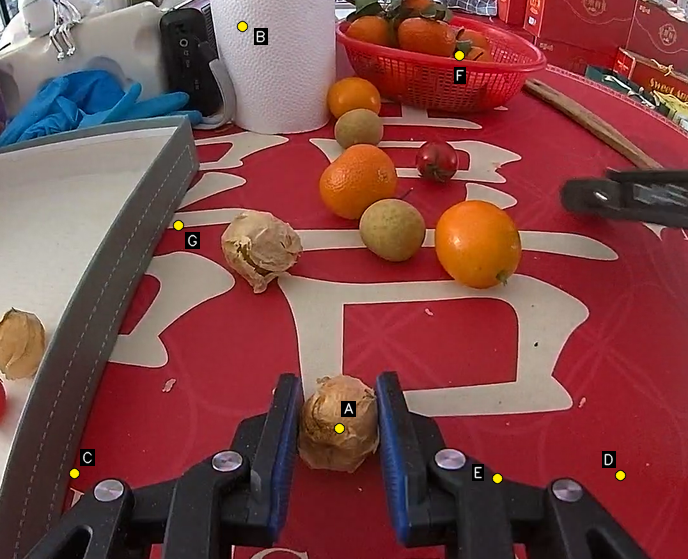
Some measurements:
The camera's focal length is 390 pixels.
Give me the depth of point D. 0.102 meters.
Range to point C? Estimated at 0.103 meters.
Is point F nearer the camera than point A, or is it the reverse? Point A is closest.
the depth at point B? It's roughly 0.188 meters from the lens.
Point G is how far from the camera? That's 0.185 meters.
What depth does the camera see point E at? Roughly 0.070 meters.
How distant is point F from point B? ~0.169 meters
